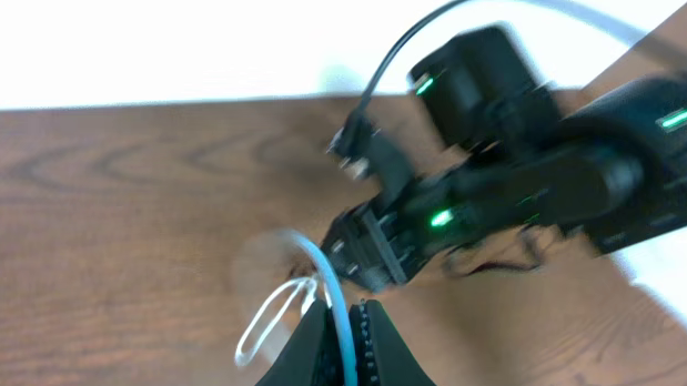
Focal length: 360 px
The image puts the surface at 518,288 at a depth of 23 in.
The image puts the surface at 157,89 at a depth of 21 in.
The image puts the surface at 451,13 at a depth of 21 in.
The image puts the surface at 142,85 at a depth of 20 in.
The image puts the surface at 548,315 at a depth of 22 in.
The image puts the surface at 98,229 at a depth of 17 in.
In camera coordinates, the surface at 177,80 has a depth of 20 in.
